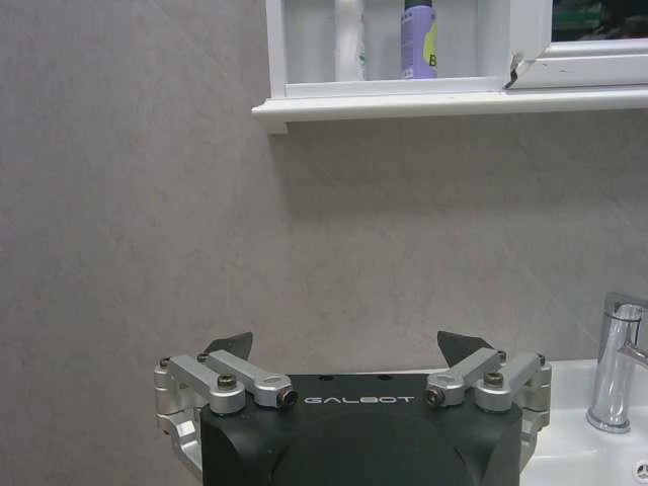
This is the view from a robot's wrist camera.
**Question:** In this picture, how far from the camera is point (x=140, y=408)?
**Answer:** roughly 60.9 centimeters

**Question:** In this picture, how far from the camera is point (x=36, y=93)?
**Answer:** roughly 54.2 centimeters

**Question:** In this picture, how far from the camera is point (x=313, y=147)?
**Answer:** roughly 56.3 centimeters

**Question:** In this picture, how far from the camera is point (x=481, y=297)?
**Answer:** roughly 59.9 centimeters

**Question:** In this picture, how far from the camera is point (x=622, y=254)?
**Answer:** roughly 59.5 centimeters

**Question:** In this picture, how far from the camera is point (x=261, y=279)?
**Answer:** roughly 58.7 centimeters

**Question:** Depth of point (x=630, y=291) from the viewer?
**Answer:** roughly 60.3 centimeters

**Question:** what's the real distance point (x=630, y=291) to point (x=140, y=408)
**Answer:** roughly 77.7 centimeters

